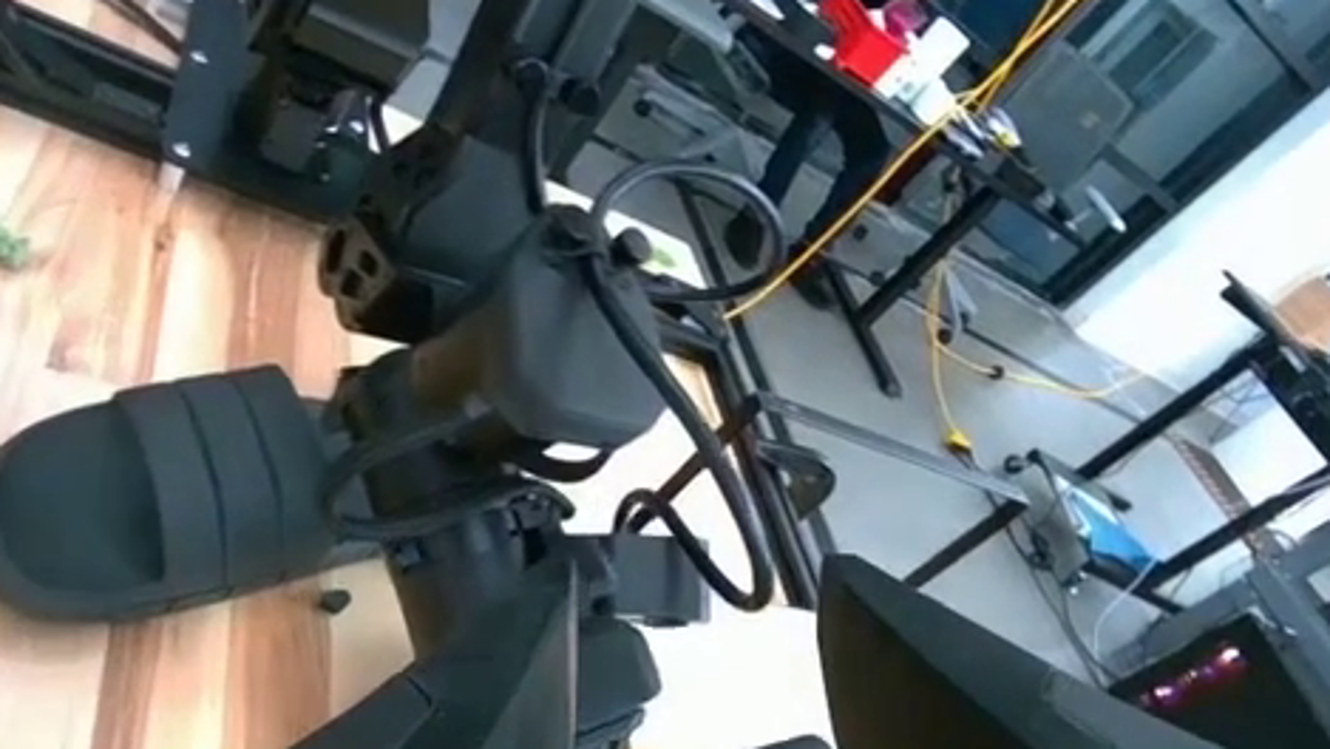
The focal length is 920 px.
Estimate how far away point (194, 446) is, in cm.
36.8
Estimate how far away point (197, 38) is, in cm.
58.4
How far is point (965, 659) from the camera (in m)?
0.077
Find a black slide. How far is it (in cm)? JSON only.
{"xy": [143, 506], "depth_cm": 36.7}
